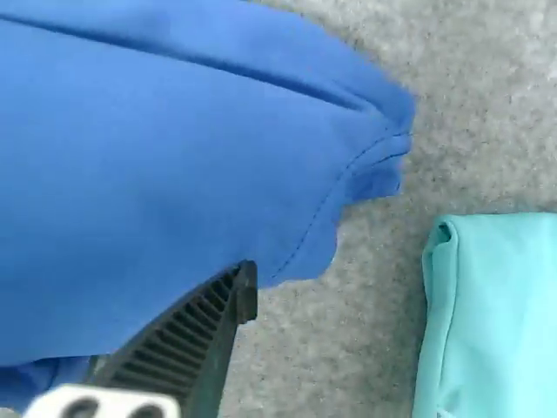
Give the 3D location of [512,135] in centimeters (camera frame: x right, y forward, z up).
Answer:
(11.4, 20.0, 3.8)

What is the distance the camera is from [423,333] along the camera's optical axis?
0.681 ft

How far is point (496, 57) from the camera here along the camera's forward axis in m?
0.194

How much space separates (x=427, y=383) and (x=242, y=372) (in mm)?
89

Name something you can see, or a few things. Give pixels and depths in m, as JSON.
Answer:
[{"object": "blue cloth", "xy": [157, 175], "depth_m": 0.168}, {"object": "folded teal shirt", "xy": [491, 314], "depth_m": 0.173}]

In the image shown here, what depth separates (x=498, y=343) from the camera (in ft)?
0.579

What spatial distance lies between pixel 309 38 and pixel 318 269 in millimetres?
105

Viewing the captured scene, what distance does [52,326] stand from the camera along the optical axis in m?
0.164

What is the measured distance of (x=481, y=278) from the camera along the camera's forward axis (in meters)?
0.170

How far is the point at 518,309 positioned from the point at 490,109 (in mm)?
97

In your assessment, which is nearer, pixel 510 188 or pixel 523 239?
pixel 523 239

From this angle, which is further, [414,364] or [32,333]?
[414,364]

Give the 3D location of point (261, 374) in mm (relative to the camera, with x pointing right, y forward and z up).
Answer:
(-13, 201, -84)

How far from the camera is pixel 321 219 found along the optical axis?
0.588ft

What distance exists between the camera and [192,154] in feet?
0.556

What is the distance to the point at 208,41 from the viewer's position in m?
0.166

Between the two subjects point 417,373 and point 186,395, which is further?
point 417,373

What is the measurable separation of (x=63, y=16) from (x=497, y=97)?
0.659 ft
